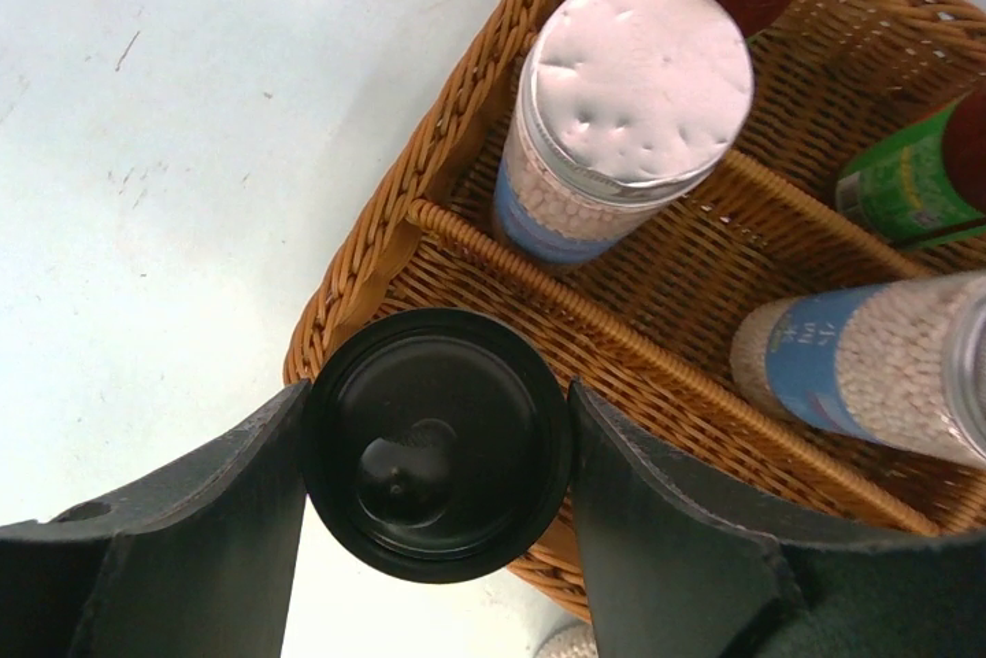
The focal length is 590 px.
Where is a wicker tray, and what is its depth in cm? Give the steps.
Position in the image: (745, 266)
Endpoints: (330, 267), (983, 267)
Span in the image = 983 - 330 = 653 px
True span ≈ 30.2 cm
Depth = focal length * true span / span in the image = 590 * 30.2 / 653 = 27.3 cm
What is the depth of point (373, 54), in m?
0.315
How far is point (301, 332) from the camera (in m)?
0.249
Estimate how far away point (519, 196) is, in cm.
20.3
